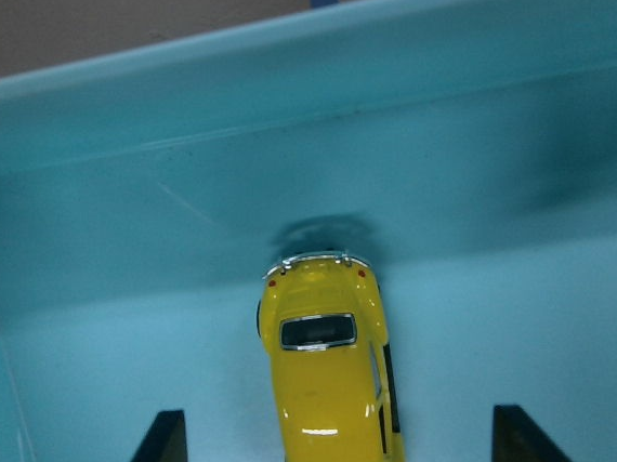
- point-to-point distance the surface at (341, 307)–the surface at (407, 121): 2.8 inches.
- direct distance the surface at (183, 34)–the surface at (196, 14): 0.3 inches.
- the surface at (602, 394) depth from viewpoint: 7.6 inches.
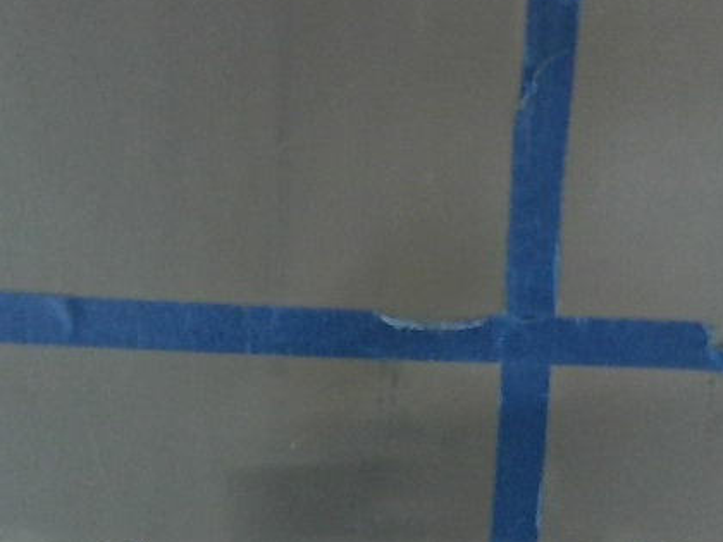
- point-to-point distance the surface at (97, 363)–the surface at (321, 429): 1.8 inches.
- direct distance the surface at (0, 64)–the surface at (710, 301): 5.7 inches.
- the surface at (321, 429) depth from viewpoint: 6.4 inches.
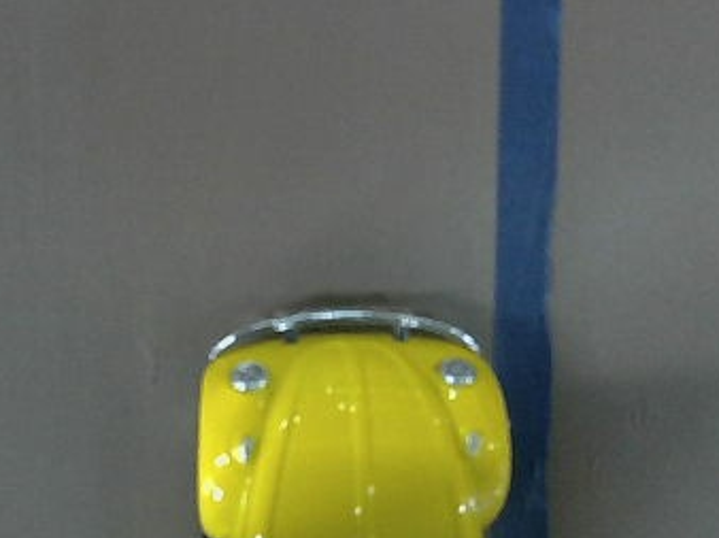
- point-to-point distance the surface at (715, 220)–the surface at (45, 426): 4.6 inches.
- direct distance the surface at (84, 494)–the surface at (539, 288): 3.3 inches.
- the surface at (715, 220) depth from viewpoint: 6.8 inches.
